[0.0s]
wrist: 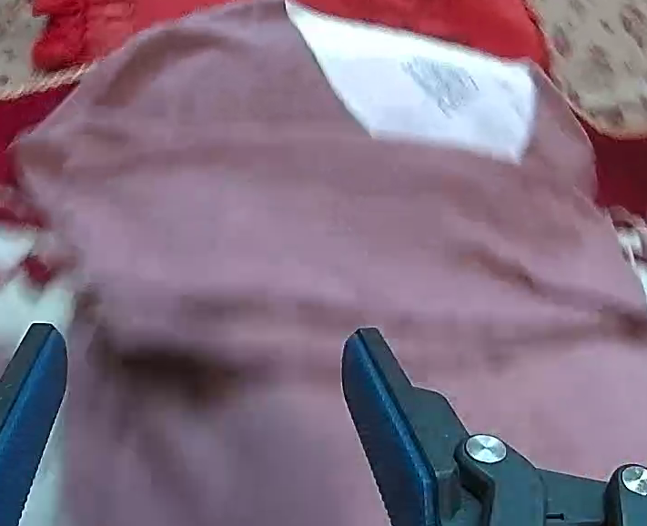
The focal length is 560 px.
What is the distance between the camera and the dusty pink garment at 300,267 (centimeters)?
The estimated depth of the dusty pink garment at 300,267 from the camera is 24.4 cm.

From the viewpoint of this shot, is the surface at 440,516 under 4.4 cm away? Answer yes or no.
no

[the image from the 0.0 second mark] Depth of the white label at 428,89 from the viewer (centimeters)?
The camera is separated from the white label at 428,89 by 32.0 cm.

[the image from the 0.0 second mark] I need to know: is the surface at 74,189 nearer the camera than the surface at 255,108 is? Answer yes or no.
yes

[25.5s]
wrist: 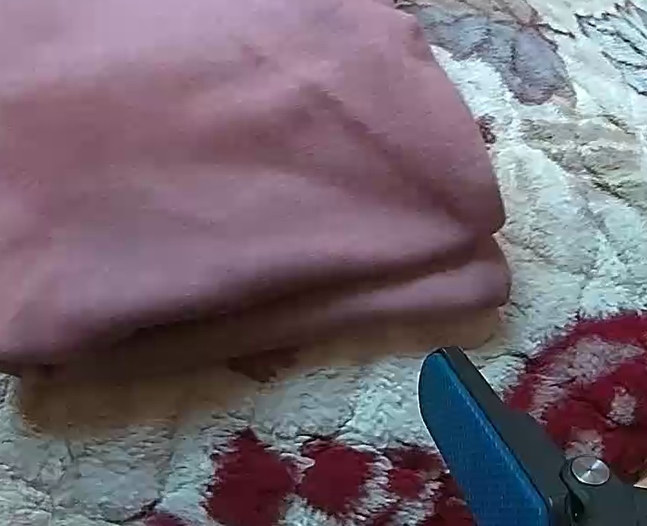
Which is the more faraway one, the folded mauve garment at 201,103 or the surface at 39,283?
Measured from the camera, the farther of the folded mauve garment at 201,103 and the surface at 39,283 is the folded mauve garment at 201,103.

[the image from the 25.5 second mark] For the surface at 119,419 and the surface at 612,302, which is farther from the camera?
Comparing the surface at 612,302 and the surface at 119,419, the more distant object is the surface at 612,302.

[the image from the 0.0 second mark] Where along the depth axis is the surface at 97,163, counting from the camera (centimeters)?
The surface at 97,163 appears at a camera distance of 24.3 cm.

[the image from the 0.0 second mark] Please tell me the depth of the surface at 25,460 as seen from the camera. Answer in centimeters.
From the lens, the surface at 25,460 is about 8.0 cm away.

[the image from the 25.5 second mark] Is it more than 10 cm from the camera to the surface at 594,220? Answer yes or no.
yes

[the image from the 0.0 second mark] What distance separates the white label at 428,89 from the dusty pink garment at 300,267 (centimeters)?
The white label at 428,89 and the dusty pink garment at 300,267 are 14.7 cm apart.

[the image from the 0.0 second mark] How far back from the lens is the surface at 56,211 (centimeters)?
The depth of the surface at 56,211 is 22.1 cm.

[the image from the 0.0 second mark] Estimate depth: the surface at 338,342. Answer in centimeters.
Relative to the camera, the surface at 338,342 sits at a depth of 22.9 cm.

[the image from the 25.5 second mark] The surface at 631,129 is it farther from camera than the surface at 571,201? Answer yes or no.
yes

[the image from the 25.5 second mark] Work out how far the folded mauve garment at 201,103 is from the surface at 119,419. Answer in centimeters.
The distance from the folded mauve garment at 201,103 to the surface at 119,419 is 11.3 cm.

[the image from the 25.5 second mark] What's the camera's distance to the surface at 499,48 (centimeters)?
Relative to the camera, the surface at 499,48 sits at a depth of 29.4 cm.

